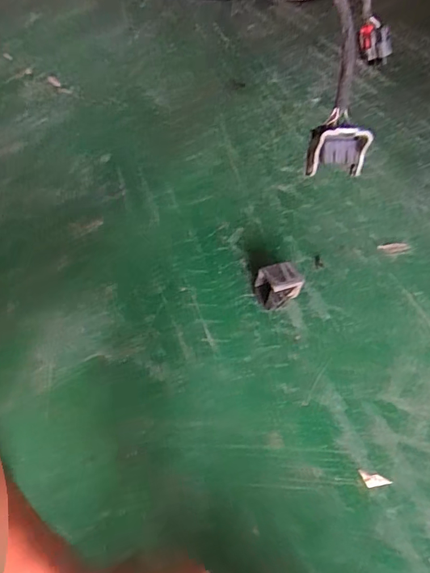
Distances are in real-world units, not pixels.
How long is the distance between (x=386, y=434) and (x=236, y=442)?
16.1 cm

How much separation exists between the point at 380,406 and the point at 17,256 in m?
0.511

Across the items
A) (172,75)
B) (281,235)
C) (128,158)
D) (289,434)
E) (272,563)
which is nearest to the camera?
(272,563)

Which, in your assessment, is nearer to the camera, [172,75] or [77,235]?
[77,235]

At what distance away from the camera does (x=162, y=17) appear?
915 millimetres

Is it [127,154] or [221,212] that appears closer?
[221,212]

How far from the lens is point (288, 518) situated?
44.0cm

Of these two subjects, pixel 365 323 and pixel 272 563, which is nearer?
pixel 272 563

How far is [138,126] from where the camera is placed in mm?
792

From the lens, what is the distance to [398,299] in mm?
560

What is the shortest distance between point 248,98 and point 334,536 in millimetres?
671

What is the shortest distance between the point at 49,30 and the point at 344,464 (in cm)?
104.0

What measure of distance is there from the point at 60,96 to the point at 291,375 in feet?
2.146

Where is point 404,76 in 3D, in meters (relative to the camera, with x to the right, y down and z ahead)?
(0.337, -0.373, 0.797)

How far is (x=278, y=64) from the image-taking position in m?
0.840

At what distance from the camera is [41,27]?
98.5 cm

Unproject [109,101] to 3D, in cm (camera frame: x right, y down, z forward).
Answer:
(-19.0, -33.2, 80.4)

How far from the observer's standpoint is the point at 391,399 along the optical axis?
0.497 meters

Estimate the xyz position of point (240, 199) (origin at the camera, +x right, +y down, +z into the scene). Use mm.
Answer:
(37, -129, 664)

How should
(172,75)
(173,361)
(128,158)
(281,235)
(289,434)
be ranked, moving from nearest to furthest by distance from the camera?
(289,434) < (173,361) < (281,235) < (128,158) < (172,75)

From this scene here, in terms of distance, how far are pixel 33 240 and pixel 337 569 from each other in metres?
0.552

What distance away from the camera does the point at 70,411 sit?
50.4cm

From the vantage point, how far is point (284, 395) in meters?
0.505
